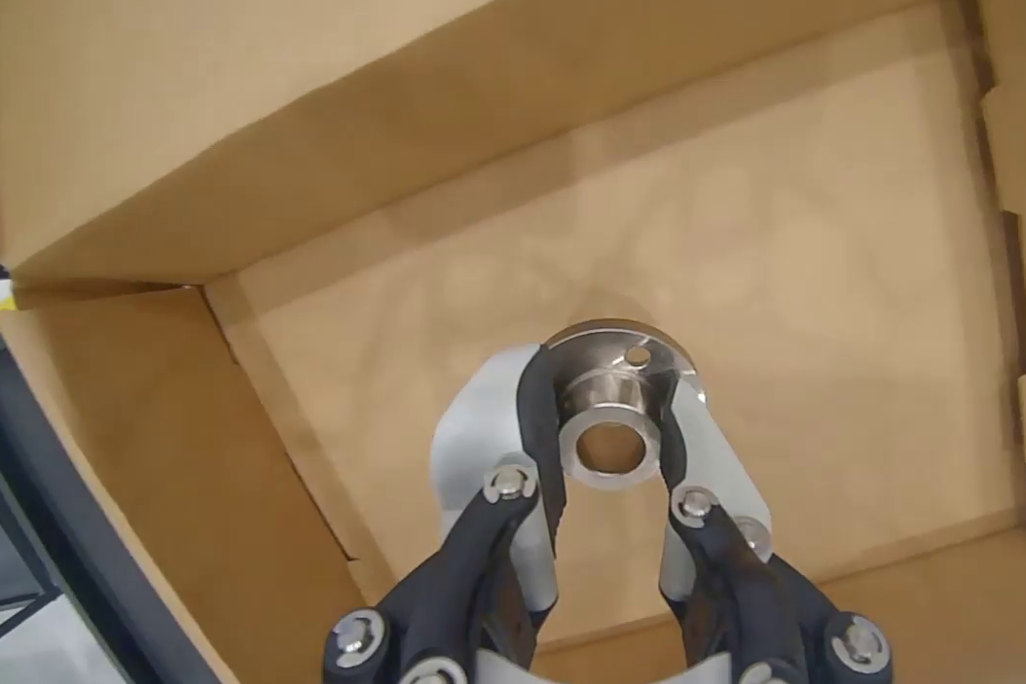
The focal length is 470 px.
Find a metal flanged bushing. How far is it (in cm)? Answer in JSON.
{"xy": [611, 368], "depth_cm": 13.1}
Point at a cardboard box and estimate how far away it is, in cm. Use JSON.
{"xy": [447, 190], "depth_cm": 15.7}
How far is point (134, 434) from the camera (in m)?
0.13
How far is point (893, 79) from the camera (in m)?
0.14
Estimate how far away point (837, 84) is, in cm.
13.9
